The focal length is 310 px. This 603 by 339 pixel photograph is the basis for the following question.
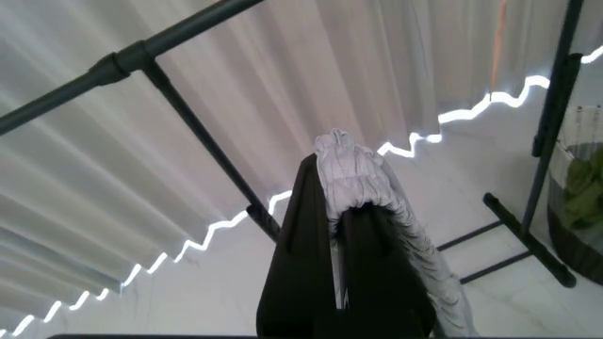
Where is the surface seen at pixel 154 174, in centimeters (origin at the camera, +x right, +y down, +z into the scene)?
(-64.5, 2.0, 137.2)

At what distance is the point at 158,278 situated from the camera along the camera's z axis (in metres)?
1.641

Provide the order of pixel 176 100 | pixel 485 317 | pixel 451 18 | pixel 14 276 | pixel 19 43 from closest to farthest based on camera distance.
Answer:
1. pixel 176 100
2. pixel 19 43
3. pixel 485 317
4. pixel 451 18
5. pixel 14 276

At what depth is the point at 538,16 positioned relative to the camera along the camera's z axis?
127.4 centimetres

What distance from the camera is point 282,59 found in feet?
3.856

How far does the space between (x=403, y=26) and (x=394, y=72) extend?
184 mm

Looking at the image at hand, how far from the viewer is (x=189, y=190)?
149.3cm

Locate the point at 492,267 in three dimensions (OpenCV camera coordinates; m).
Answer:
(0.697, 0.352, 1.096)

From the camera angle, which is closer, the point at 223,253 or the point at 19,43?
the point at 19,43

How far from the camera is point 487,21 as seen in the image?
1.247 metres

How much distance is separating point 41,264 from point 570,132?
2204 millimetres

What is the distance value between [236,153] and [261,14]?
60.9cm

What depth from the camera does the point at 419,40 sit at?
121.1 cm

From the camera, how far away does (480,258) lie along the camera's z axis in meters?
1.132

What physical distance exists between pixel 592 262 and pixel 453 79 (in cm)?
87.6

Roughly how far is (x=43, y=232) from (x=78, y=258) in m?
0.232

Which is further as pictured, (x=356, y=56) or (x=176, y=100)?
(x=356, y=56)

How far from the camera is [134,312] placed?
1.555 m

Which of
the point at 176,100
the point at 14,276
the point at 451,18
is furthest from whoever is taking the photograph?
the point at 14,276

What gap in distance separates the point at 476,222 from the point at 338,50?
0.876 m

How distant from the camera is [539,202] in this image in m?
1.098

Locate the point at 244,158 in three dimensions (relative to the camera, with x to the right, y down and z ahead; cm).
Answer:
(-25.7, -5.5, 145.5)

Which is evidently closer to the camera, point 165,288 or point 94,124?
point 94,124
